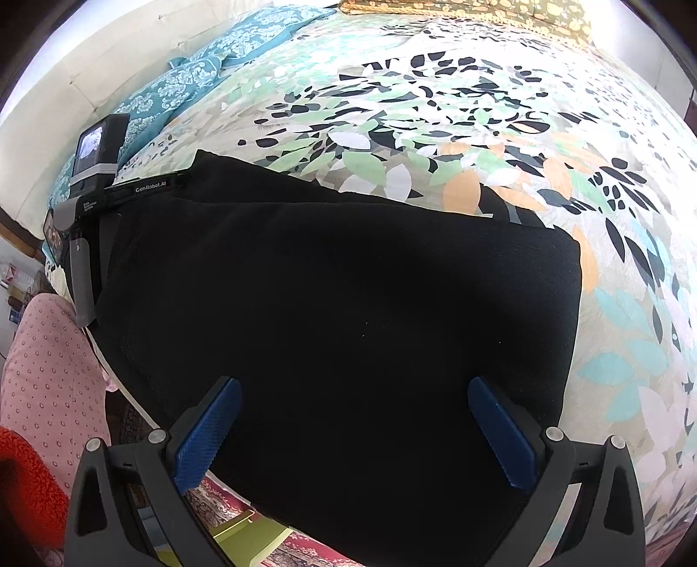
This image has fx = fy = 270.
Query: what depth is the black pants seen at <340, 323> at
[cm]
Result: ~11.8 cm
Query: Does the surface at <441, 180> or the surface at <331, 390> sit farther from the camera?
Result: the surface at <441, 180>
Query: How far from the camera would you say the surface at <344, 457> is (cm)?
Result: ~9.9 cm
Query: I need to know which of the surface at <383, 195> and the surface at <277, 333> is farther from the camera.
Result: the surface at <383, 195>
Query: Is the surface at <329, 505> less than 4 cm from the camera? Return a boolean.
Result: false
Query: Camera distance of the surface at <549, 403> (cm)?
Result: ~9.1 cm
